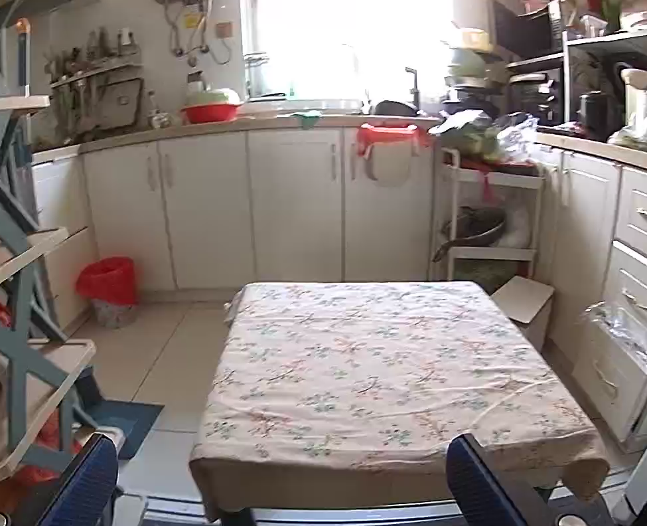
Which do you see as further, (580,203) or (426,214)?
(426,214)

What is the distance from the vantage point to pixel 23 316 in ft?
1.082

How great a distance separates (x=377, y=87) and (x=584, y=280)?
138.6 centimetres

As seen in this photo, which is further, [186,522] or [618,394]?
[618,394]

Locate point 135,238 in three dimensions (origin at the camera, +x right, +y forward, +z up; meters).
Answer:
(-0.823, 1.671, 0.129)

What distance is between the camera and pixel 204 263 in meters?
1.724

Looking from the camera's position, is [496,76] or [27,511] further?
[496,76]

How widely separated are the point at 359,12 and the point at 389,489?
2.214 metres

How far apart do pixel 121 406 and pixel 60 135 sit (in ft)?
5.215

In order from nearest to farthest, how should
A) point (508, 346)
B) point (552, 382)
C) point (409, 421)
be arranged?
point (409, 421), point (552, 382), point (508, 346)

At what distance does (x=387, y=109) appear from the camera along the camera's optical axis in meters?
1.721

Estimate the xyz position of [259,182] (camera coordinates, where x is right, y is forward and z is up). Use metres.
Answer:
(-0.252, 1.615, 0.328)

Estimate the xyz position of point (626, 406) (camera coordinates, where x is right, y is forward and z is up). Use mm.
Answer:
(817, 812, -331)

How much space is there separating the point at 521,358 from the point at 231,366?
1.475 ft

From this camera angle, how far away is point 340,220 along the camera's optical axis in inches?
65.69

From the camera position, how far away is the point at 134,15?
176.7 centimetres

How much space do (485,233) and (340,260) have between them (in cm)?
61.8

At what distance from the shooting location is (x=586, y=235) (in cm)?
111.3

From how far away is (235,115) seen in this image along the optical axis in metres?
1.714

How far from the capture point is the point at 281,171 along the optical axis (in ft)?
5.255

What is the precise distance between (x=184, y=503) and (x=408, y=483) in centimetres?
63.0

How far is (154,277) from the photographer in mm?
1734

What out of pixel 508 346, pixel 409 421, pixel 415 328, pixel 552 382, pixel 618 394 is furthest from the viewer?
pixel 618 394
